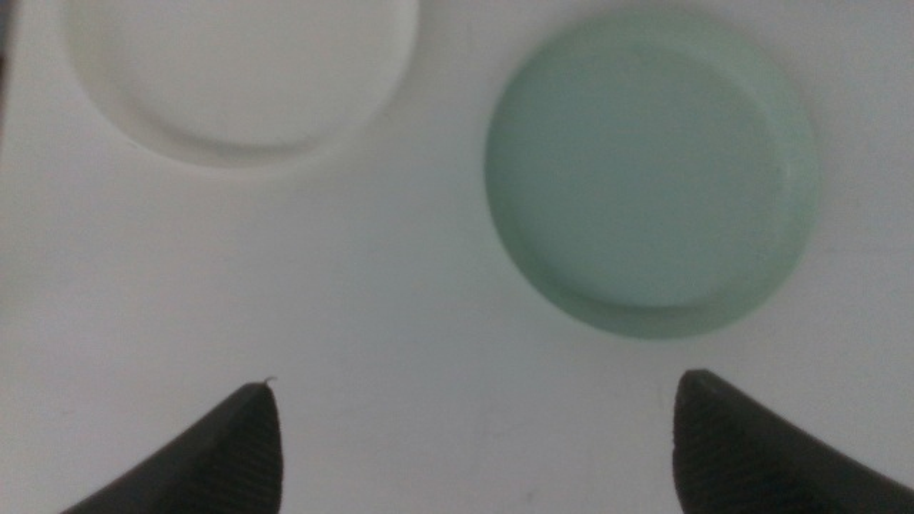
Q: Up or down, and how much, to bring the fingers in line with the white bowl seen at (234, 72) in the wrist camera picture?
A: Up: 1.6 inches.
Q: fingertips—the green bowl seen at (650, 170) distance?
A: 11.1 inches.
Q: The white bowl seen at (234, 72), relative to the gripper: left side or right side?
A: Left.
Q: How far ahead, along the approach direction, is the white bowl seen at (234, 72) from the gripper fingers?
A: 10.5 inches.
